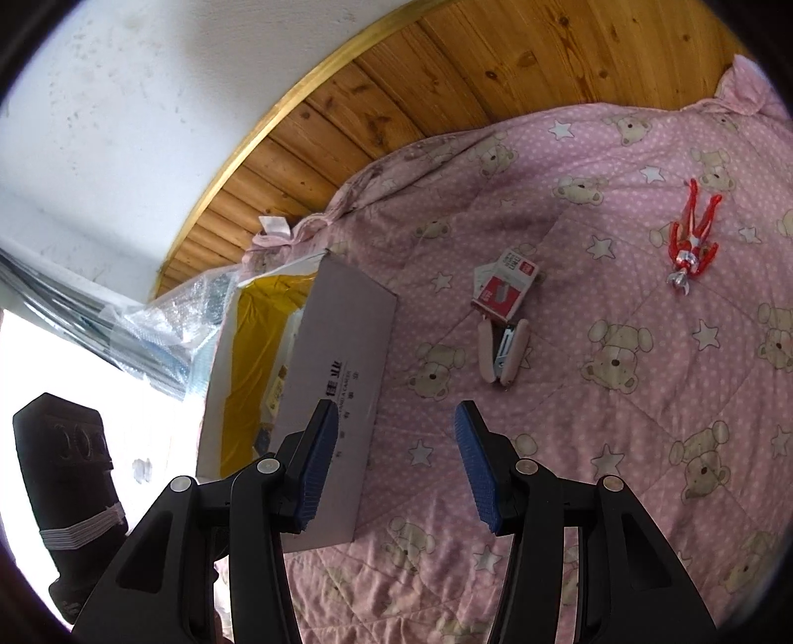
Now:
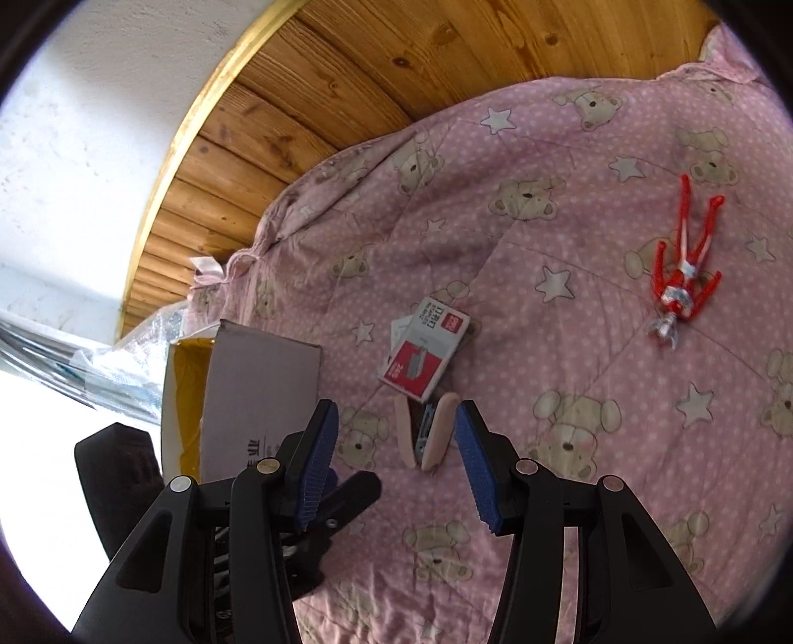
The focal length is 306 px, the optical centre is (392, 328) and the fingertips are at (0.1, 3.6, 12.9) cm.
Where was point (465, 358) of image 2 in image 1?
[533, 299]
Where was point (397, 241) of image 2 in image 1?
[477, 211]
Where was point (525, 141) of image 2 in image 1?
[579, 148]
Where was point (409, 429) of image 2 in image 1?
[491, 348]
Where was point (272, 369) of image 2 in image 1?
[361, 303]
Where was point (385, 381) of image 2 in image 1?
[475, 306]
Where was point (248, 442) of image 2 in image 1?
[332, 362]
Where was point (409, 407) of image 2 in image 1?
[492, 330]
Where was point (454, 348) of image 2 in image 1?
[528, 286]
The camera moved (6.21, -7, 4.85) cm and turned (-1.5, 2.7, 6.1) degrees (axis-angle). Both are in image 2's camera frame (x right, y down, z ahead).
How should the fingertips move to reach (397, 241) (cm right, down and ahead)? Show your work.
Match in image 1: (477, 211)
Lens distortion: too large to triangulate
Depth ≈ 27.2 cm
Right of the camera ≈ 0.4 cm
Down from the camera ≈ -7.9 cm
Offset = (right, down, depth) − fingertips = (0.4, -7.9, 27.2) − (0.1, 3.6, 12.9) = (0.3, -11.5, 14.3) cm
Between the fingers? no
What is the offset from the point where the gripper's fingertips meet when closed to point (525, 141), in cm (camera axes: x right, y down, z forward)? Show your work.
Match in image 1: (579, 148)
Lens distortion: too large to triangulate
Depth ≈ 20.2 cm
Right of the camera ≈ 11.0 cm
Down from the camera ≈ -15.5 cm
Offset = (right, down, depth) − fingertips = (11.0, -15.5, 20.2) − (0.1, 3.6, 12.9) = (10.9, -19.1, 7.3) cm
Between the fingers? no
